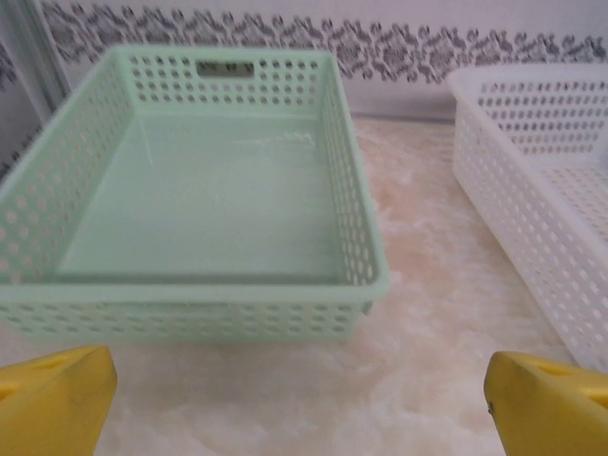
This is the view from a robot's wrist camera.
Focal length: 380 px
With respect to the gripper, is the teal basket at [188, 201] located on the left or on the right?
Left.

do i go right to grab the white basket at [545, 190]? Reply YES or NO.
YES.

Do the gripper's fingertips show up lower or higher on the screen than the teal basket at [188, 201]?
Lower.

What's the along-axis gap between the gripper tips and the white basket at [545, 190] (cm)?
18.0cm.

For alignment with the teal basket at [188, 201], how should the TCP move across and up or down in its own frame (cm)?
Left by 10.9cm; down by 6.3cm.

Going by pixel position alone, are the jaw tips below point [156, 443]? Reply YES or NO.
NO.

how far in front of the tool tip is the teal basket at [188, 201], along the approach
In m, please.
0.270m.

